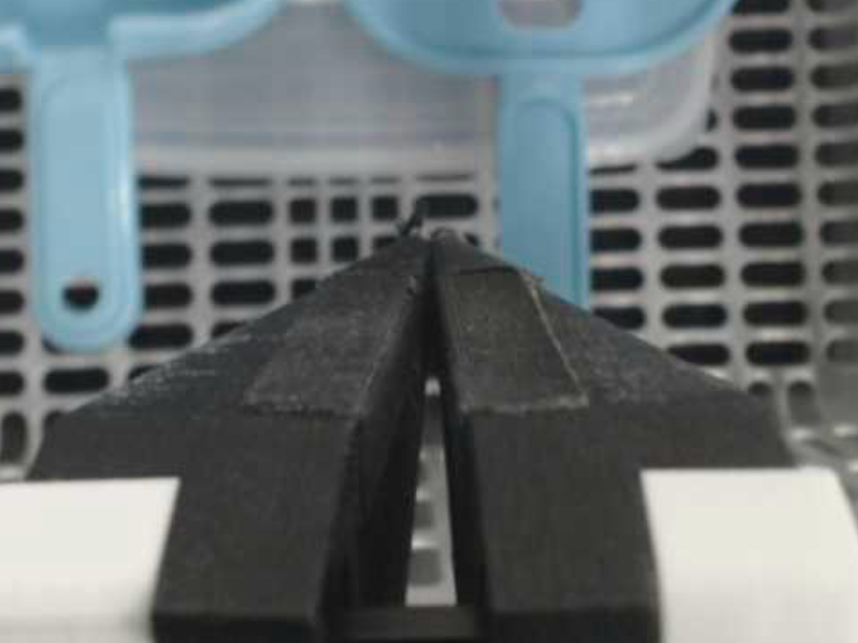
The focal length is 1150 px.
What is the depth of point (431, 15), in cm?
32.9
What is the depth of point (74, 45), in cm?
30.4
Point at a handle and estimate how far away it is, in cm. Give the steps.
Location: (83, 217)
Edges: (83, 49), (87, 350)
Span in pixels = √((87 − 83)² + (350 − 49)²) = 301 px
Real span ≈ 8.0 cm
Distance = focal length × real span / span in pixels = 1150 × 8.0 / 301 = 30.6 cm
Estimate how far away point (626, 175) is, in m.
0.410
